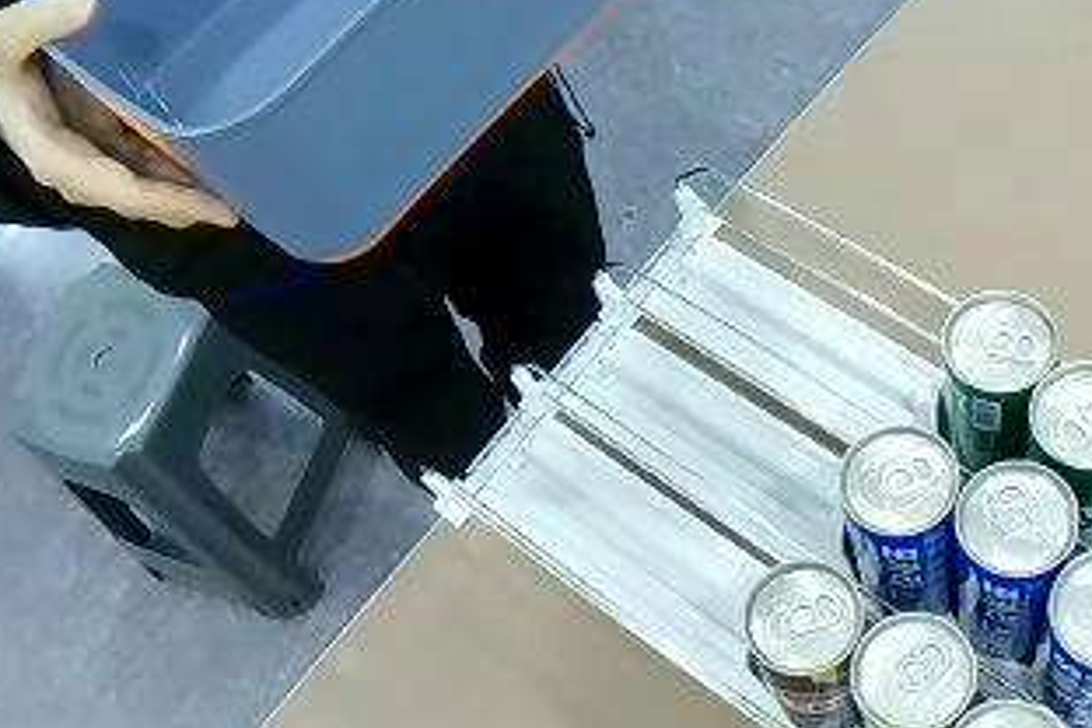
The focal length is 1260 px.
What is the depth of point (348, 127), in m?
0.449
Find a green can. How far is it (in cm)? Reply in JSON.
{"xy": [999, 337], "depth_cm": 55.0}
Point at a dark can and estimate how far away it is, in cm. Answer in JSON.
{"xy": [1016, 505], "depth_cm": 51.1}
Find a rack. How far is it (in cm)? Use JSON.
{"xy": [656, 470], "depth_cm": 69.9}
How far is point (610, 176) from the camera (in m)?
1.986
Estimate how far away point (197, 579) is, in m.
1.702
